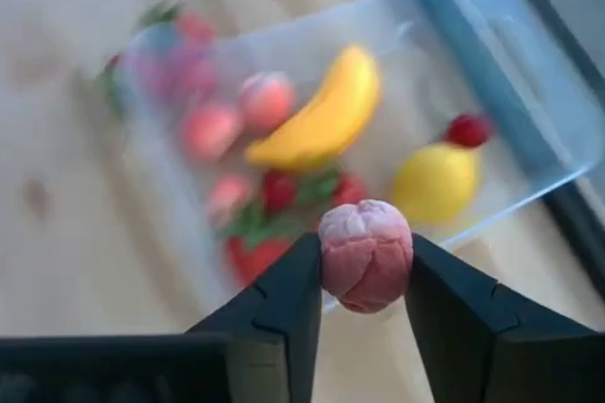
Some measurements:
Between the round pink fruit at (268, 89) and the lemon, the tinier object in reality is the round pink fruit.
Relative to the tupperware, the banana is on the left in the image.
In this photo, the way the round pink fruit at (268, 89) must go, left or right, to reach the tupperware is right.
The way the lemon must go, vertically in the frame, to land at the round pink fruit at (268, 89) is up.
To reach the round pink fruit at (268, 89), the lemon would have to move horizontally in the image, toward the left.
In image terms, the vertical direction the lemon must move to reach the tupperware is up.
